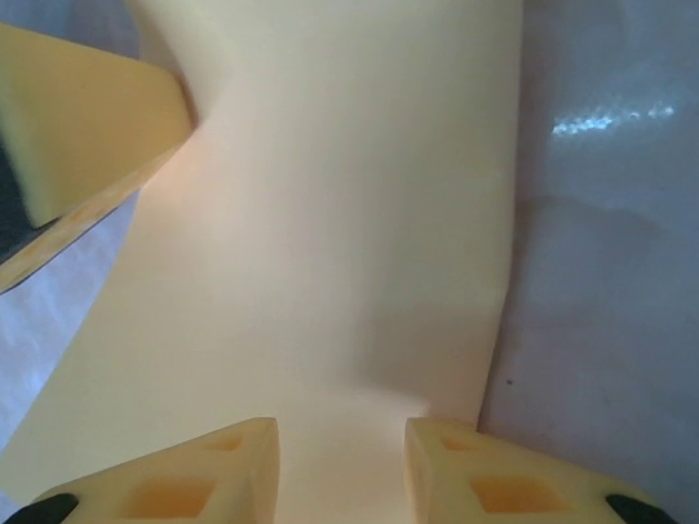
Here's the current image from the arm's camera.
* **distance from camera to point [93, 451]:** 19.5 cm.
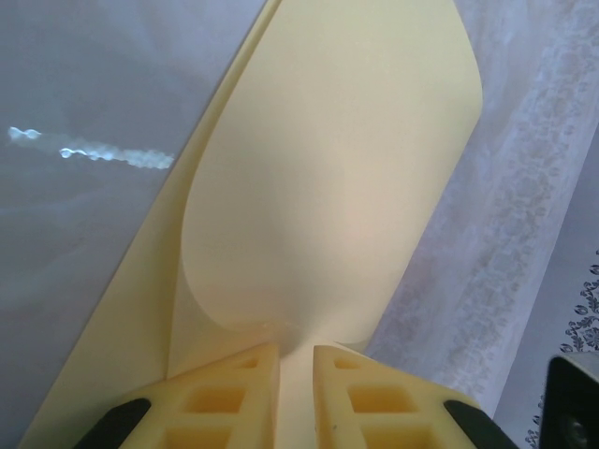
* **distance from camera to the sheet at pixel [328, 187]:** 9.3 cm.
